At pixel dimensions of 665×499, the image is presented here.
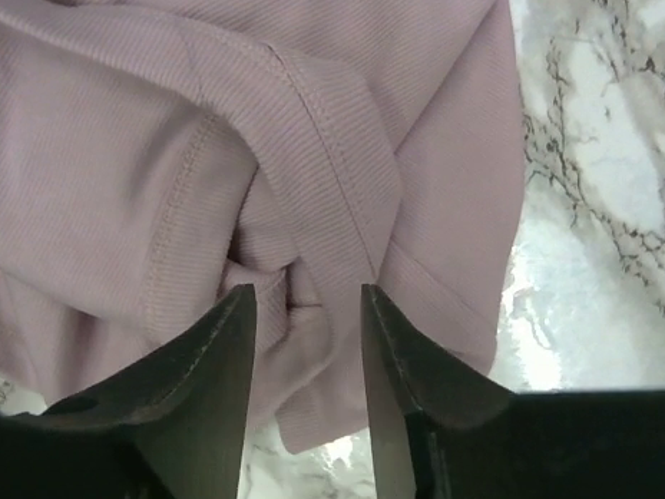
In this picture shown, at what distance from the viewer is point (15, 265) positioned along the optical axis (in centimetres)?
17.9

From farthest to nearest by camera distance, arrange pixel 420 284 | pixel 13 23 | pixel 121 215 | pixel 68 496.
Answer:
pixel 420 284
pixel 121 215
pixel 13 23
pixel 68 496

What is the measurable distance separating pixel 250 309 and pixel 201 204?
0.160 feet

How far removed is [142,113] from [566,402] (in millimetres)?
154

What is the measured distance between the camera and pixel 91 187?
0.573 ft

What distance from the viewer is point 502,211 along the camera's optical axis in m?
0.21

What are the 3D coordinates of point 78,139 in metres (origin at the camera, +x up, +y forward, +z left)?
(0.034, 0.170, 0.078)

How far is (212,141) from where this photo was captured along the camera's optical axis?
6.48 inches

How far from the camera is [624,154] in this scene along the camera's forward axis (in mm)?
205

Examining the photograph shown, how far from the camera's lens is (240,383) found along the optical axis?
4.75 inches

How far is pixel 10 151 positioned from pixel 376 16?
0.403ft

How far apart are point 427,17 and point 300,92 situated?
2.17 inches

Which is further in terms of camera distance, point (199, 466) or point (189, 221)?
point (189, 221)

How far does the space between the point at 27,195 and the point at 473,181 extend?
0.15 m

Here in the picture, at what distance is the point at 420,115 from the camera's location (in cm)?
19.6

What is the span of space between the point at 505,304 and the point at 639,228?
0.186 ft

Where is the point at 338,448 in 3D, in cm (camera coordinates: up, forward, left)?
(-8.3, 23.9, -0.3)

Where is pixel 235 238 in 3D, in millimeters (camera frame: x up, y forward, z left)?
(4, 187, 32)

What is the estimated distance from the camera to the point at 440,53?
7.12 inches

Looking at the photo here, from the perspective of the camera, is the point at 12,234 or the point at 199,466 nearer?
the point at 199,466

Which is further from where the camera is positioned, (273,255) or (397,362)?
(273,255)

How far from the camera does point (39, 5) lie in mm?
158

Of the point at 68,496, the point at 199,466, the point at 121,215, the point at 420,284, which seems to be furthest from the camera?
the point at 420,284
